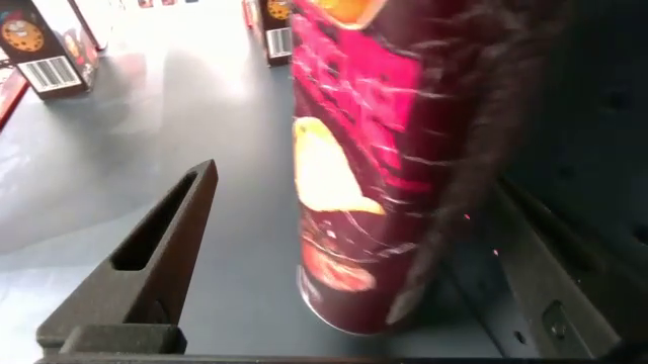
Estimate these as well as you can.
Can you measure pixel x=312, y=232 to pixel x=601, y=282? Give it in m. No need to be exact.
0.09 m
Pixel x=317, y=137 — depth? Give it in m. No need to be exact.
0.10 m
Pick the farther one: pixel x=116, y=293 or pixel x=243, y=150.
pixel x=243, y=150
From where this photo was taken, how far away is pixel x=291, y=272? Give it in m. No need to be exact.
0.19 m
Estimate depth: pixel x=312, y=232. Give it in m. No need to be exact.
0.13 m
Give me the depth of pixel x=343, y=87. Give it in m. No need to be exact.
0.08 m
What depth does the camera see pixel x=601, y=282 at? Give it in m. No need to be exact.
0.07 m
